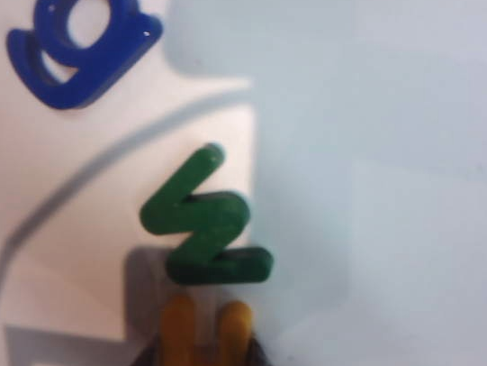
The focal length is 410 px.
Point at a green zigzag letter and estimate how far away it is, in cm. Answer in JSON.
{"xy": [215, 217], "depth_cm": 9.0}
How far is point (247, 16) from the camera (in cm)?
8.2
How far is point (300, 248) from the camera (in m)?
0.092
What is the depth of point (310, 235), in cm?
9.1
